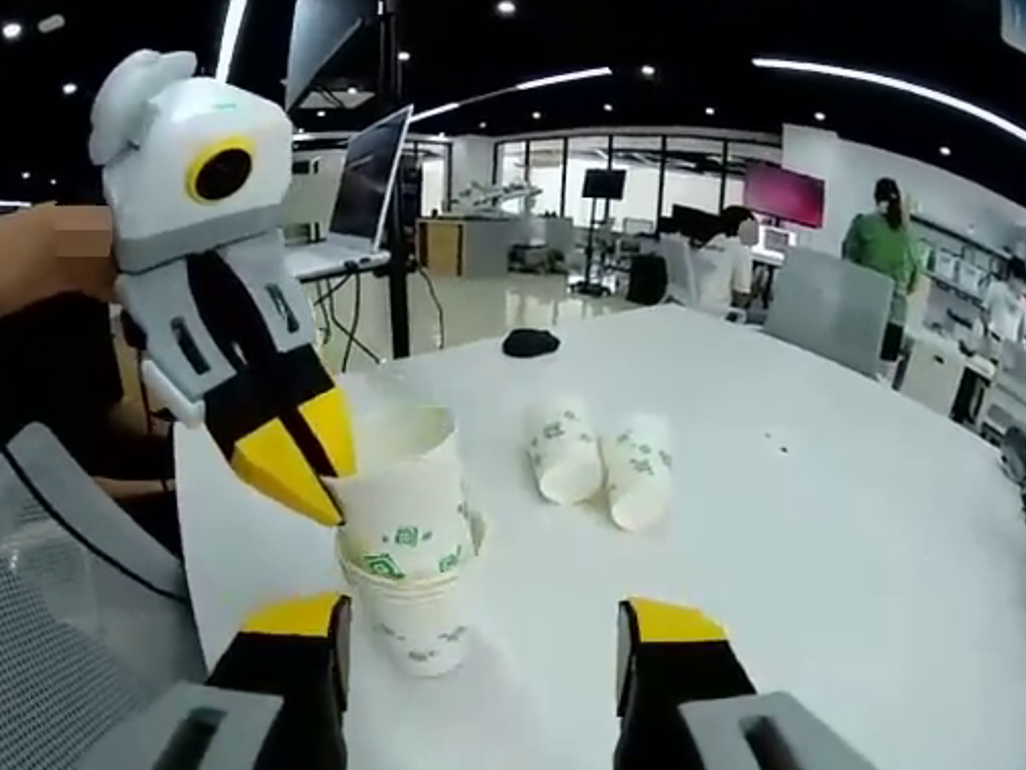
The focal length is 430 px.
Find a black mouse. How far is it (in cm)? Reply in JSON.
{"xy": [528, 345], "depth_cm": 68.3}
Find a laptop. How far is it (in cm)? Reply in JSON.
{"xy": [359, 182], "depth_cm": 70.5}
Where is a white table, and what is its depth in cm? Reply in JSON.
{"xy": [805, 565], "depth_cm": 27.1}
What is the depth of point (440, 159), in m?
5.123
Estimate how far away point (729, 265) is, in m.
1.974
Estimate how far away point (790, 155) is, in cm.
327.0
